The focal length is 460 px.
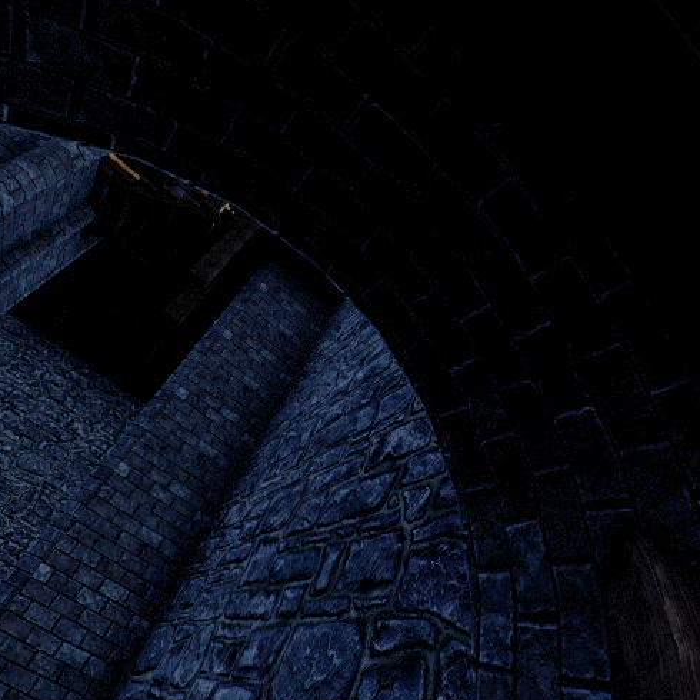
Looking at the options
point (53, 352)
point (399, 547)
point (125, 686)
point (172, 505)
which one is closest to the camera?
point (399, 547)

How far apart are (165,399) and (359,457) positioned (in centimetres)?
438

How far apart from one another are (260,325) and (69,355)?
1116cm

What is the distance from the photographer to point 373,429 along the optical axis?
173 inches

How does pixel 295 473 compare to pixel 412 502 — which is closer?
pixel 412 502

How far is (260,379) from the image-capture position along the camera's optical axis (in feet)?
27.9

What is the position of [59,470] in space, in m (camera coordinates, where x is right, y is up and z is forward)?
(-9.54, -3.97, 14.64)

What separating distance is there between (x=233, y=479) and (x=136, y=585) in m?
1.97

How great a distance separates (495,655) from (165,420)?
6.46 m

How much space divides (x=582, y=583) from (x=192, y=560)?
6.01 meters

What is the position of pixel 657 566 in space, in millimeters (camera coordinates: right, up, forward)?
(854, -605, 1299)

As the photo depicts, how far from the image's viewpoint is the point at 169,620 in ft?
17.8

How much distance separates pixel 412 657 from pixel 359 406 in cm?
294

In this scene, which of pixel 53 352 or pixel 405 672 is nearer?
pixel 405 672

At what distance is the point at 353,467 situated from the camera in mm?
4185

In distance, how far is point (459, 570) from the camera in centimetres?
239

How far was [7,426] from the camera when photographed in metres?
14.3

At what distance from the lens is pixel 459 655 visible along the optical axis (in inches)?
81.1

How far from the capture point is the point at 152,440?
6.89m

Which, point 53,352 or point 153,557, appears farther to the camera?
point 53,352

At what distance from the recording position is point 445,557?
2543 millimetres

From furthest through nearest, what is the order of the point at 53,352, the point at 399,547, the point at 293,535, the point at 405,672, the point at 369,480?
1. the point at 53,352
2. the point at 293,535
3. the point at 369,480
4. the point at 399,547
5. the point at 405,672

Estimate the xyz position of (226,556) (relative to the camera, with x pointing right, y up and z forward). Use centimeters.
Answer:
(-147, -243, 532)
